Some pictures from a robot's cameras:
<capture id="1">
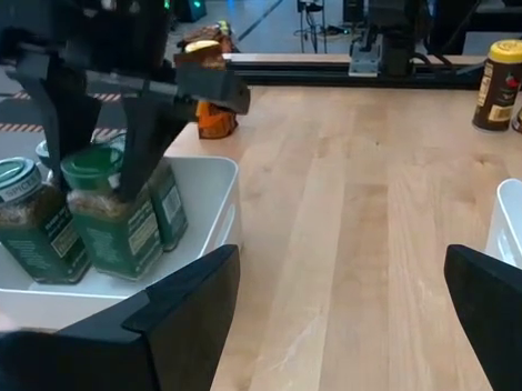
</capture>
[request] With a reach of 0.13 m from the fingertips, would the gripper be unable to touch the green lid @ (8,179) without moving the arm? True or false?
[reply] true
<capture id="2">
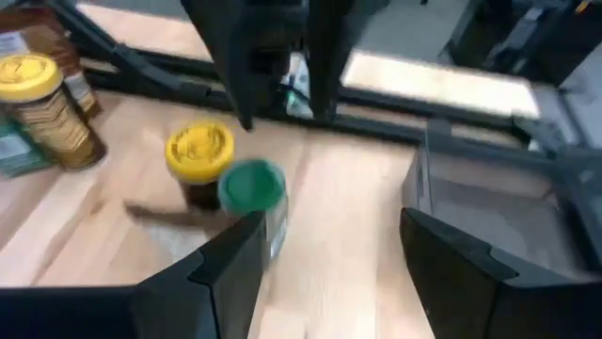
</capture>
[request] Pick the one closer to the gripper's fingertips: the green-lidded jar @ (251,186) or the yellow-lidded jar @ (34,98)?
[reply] the green-lidded jar
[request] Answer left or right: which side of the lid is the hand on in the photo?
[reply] right
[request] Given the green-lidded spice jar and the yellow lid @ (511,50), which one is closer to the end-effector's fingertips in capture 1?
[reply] the green-lidded spice jar
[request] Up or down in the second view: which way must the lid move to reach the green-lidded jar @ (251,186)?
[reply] down
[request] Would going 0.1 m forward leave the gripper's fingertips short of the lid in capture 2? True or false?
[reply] true
